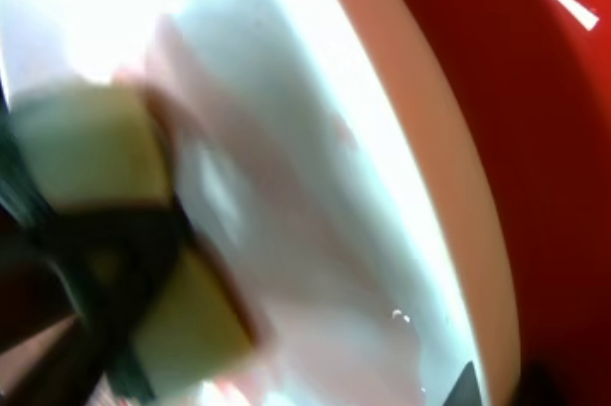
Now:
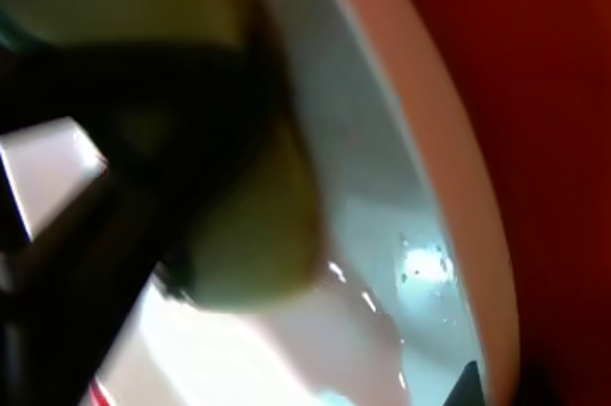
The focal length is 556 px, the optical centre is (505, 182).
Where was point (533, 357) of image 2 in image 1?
on the gripper
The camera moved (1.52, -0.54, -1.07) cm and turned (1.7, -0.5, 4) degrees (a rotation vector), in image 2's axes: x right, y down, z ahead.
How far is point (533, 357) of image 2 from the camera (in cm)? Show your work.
In image 1: it moves with the camera, so can't triangulate
Depth by eye ≈ 9.3 cm
